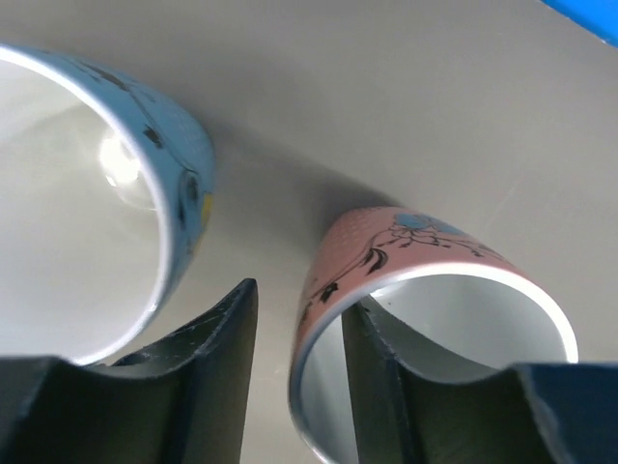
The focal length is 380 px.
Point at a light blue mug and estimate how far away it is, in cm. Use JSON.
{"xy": [108, 164], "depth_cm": 18.5}
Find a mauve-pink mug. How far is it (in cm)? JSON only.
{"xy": [396, 250], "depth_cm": 10.8}
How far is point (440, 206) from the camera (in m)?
0.196
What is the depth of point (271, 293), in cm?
21.2
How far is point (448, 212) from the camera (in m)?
0.197
